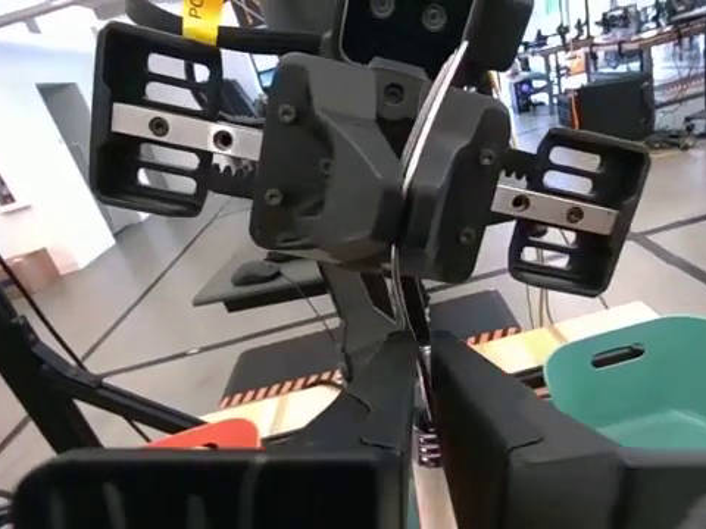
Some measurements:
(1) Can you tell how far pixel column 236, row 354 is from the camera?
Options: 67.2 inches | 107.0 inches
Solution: 107.0 inches
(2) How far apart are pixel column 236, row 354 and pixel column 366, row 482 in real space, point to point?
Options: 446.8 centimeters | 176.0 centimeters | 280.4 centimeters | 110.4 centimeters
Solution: 280.4 centimeters
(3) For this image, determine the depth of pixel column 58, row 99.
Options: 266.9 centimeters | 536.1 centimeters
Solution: 536.1 centimeters
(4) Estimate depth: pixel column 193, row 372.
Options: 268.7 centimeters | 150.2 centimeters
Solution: 268.7 centimeters
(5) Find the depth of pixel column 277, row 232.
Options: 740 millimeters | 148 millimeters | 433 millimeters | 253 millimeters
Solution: 148 millimeters
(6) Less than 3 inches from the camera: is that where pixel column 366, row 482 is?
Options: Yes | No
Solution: Yes
